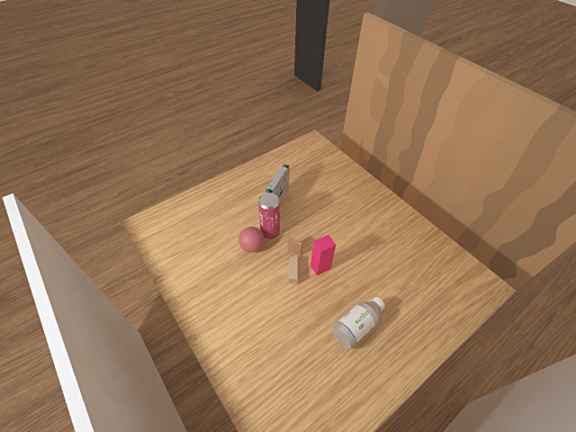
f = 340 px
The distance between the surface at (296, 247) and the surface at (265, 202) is 142 mm.
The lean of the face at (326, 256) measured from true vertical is 0 deg.
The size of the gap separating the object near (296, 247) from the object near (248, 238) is 61 mm.
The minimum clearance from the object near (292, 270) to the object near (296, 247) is 21 mm.
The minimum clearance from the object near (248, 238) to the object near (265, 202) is 7 mm.
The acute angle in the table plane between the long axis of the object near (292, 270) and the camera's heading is 0 deg.
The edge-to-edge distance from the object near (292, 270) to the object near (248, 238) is 75 mm.
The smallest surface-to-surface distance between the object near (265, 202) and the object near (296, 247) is 45 mm.
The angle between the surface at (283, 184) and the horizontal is 89 deg.
